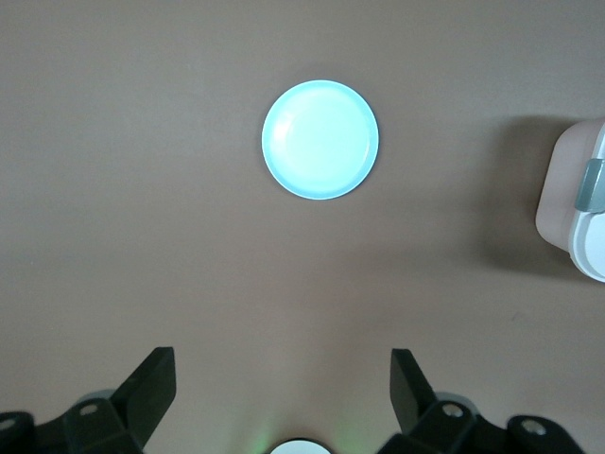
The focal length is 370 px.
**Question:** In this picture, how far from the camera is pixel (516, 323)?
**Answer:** Around 0.646 metres.

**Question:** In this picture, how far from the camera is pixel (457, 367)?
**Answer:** Around 0.668 metres.

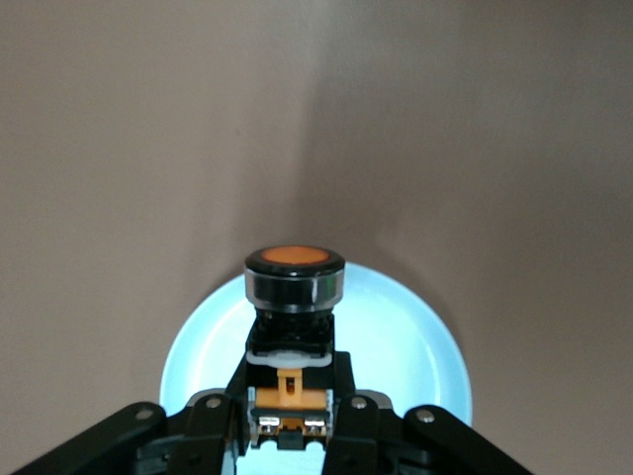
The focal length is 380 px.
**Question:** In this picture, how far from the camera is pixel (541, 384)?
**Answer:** Around 0.241 metres.

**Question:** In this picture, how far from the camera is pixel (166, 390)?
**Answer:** Around 0.228 metres.

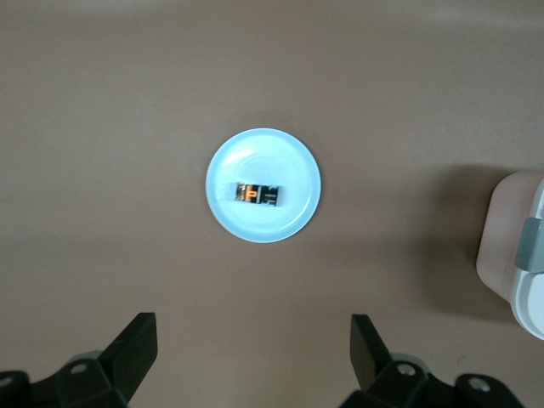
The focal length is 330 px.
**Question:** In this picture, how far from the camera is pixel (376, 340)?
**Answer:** Around 0.124 metres.

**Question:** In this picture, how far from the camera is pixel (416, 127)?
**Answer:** Around 0.529 metres.

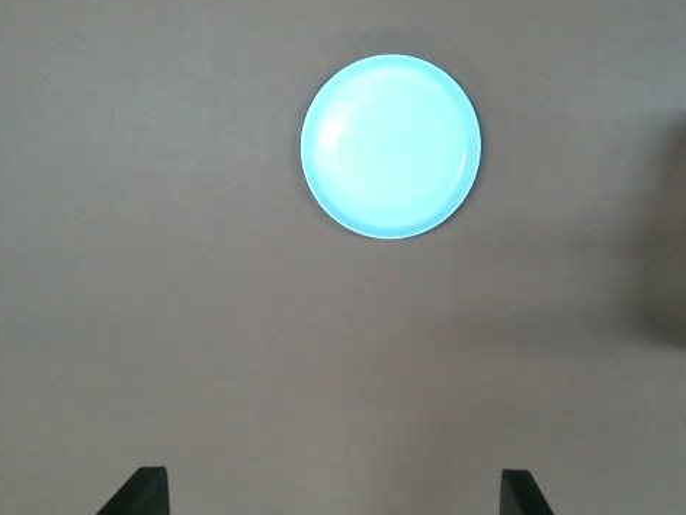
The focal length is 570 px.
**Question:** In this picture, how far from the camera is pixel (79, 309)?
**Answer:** Around 0.665 metres.

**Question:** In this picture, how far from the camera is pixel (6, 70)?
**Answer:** Around 0.630 metres.

